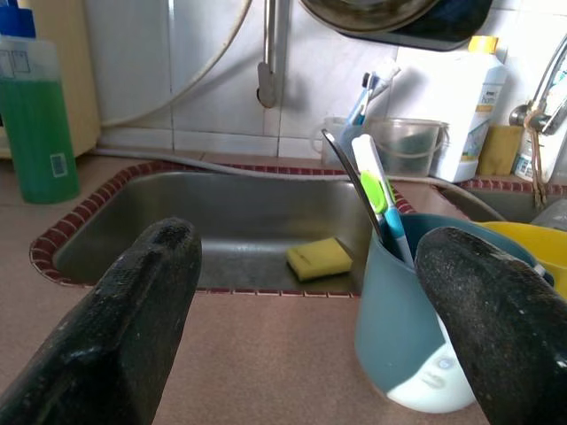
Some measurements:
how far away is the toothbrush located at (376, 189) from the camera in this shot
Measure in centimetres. 20.1 cm
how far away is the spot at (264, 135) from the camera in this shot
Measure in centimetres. 64.7 cm
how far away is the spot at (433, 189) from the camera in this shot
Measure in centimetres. 56.2 cm
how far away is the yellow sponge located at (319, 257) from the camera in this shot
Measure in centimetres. 59.0 cm
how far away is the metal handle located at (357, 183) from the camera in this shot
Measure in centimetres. 20.5 cm
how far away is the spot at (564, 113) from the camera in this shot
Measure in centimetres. 58.2 cm
